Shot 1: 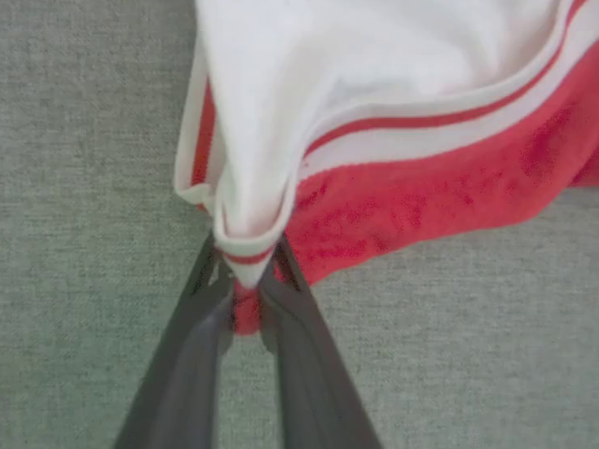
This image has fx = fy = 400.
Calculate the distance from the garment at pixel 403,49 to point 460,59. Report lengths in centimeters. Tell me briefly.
Roughly 1.6 centimeters.

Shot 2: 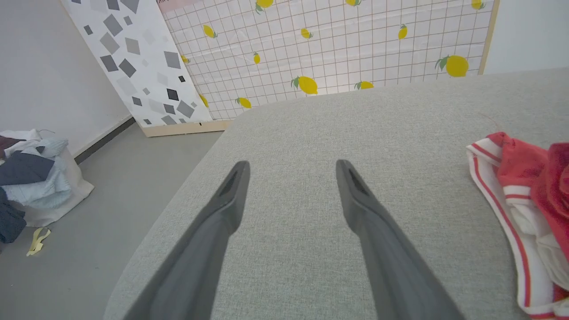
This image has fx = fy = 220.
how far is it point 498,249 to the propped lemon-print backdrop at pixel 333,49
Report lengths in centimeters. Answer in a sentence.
They're about 87.8 centimeters apart.

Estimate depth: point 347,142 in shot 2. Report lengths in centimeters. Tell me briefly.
Approximately 31.6 centimeters.

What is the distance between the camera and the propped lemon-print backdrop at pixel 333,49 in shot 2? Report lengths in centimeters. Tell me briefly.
Looks like 88.7 centimeters.

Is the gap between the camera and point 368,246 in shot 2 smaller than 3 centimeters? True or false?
false

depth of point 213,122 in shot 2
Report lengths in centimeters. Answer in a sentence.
It's roughly 125.7 centimeters from the lens.

